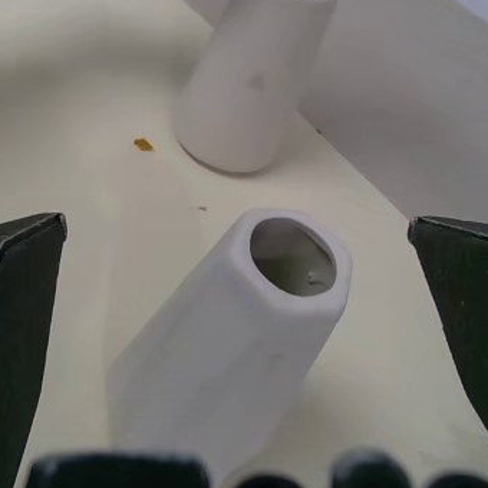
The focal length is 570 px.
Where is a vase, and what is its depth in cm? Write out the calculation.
Location: (236, 106)
Edges: (208, 44), (304, 86)
Size in pixels = sqrt((304 - 208)**2 + (86 - 44)**2) = 105 px
Real size ~ 6.8 cm
Distance = focal length * real size / size in pixels = 570 * 6.8 / 105 = 36.9 cm
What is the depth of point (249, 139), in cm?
38.4
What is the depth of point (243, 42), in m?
0.35
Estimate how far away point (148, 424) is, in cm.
22.9
